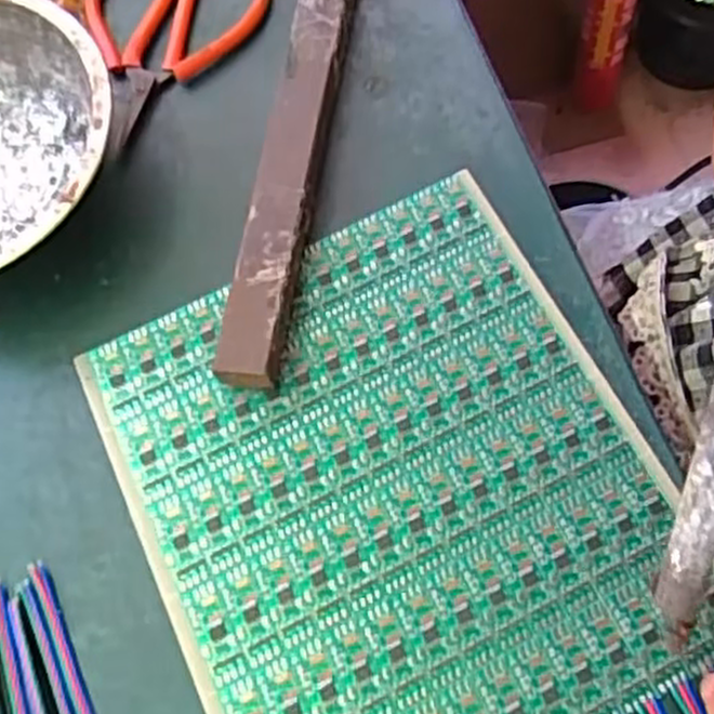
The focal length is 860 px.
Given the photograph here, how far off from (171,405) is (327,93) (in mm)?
137

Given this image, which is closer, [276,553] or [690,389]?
[276,553]

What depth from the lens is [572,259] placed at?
1.048ft

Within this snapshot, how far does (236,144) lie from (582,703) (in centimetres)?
25.1

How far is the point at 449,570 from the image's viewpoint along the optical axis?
11.10 inches

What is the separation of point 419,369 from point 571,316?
0.194ft

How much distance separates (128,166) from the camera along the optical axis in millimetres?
362

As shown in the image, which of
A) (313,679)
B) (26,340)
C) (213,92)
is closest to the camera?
(313,679)

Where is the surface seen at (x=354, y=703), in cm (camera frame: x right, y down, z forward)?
(0.0, 10.6, 27.1)

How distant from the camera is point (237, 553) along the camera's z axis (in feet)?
0.96

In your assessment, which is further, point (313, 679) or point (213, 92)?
point (213, 92)

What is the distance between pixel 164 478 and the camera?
30.7cm

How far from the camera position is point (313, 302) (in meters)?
0.33

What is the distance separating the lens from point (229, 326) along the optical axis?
30.6 cm

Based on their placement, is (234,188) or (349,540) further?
(234,188)

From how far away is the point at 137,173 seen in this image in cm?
36.1

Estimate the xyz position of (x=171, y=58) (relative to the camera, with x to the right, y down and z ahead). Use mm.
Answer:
(-80, -129, 376)

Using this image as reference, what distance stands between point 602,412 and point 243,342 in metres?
0.13

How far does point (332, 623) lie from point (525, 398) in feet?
0.32

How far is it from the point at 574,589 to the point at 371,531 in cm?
6.8

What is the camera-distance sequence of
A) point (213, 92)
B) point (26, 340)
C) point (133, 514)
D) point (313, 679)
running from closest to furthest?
point (313, 679)
point (133, 514)
point (26, 340)
point (213, 92)

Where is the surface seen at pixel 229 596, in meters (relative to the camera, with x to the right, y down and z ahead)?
(-0.041, 0.078, 0.289)

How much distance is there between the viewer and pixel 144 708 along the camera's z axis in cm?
28.1
